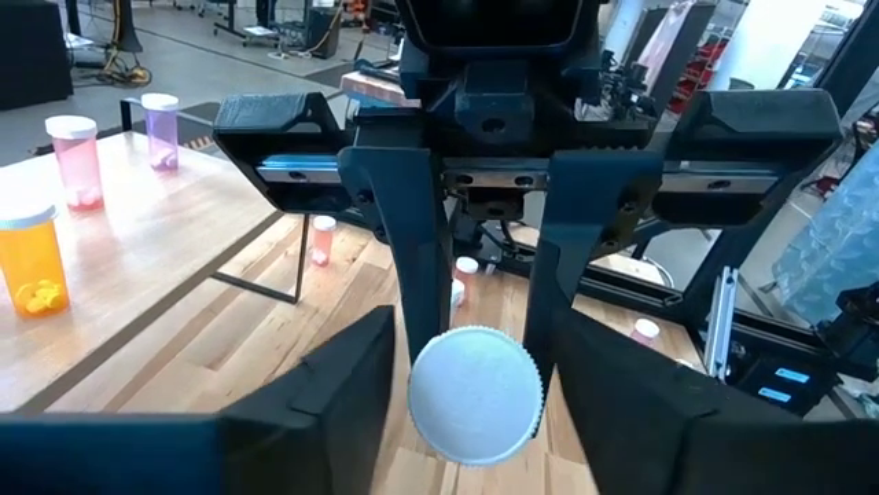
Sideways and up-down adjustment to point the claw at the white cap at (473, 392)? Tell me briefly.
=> Roughly 0.4 cm to the left and 0.2 cm down.
